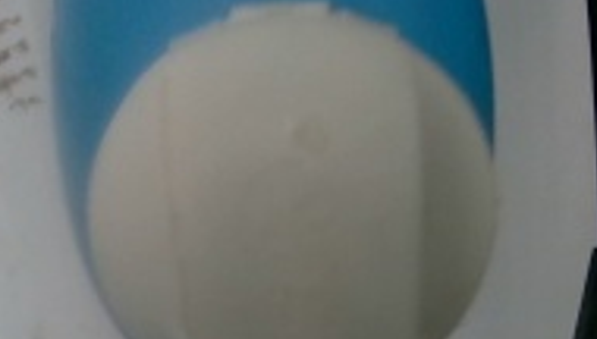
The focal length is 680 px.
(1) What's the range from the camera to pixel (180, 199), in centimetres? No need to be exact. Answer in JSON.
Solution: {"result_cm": 4}
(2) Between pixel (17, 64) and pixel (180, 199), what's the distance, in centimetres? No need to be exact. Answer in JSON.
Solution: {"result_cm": 27}
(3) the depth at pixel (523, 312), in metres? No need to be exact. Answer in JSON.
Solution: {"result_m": 0.32}
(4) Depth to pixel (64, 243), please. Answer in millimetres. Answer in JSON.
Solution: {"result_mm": 302}
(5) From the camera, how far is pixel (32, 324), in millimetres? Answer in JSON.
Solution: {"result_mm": 309}
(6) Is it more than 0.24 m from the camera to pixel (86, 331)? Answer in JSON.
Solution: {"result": true}
